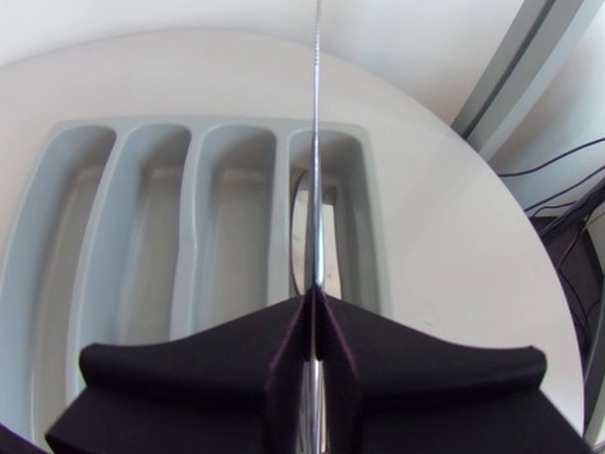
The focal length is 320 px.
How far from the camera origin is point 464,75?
0.530 meters

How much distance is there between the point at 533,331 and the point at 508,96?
0.250 metres

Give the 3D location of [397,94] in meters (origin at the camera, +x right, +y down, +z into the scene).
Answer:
(0.119, -0.167, 0.367)

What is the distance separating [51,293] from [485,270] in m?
0.387

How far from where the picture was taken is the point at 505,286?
0.844ft

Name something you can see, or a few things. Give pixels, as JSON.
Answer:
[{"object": "knife", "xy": [318, 149]}]

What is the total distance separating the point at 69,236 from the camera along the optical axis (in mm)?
232

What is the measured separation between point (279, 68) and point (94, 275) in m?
0.313

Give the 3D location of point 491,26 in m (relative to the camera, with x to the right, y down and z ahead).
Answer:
(0.334, -0.359, 0.418)

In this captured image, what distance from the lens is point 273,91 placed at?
34.1cm

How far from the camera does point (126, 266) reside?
227 mm

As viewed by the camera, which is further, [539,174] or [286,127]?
[539,174]

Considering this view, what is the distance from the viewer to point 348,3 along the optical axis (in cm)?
40.4

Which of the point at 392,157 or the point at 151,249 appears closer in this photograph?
the point at 151,249

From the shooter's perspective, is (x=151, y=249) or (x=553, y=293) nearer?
(x=151, y=249)

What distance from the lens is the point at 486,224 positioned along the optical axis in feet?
0.944

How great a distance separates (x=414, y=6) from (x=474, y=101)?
0.214 metres

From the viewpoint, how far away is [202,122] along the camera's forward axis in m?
0.231
